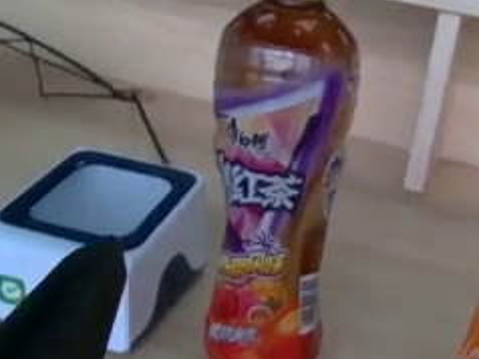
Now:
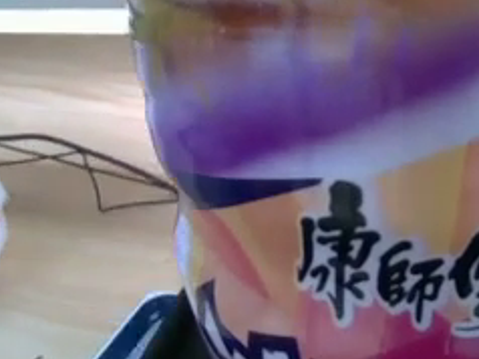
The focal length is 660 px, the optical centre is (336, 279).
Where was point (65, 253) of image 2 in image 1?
[7, 124]
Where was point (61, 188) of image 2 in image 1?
[6, 71]
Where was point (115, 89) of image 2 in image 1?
out of view
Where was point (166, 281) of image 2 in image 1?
hidden
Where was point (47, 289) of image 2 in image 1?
out of view
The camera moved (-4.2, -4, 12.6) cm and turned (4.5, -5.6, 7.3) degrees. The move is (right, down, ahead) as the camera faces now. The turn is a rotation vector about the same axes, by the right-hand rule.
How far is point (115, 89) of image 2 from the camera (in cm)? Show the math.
In image 1: out of view, so can't triangulate
Depth by eye ≈ 68.7 cm
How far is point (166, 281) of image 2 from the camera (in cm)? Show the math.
In image 1: hidden, so can't triangulate
Depth by eye ≈ 49.7 cm
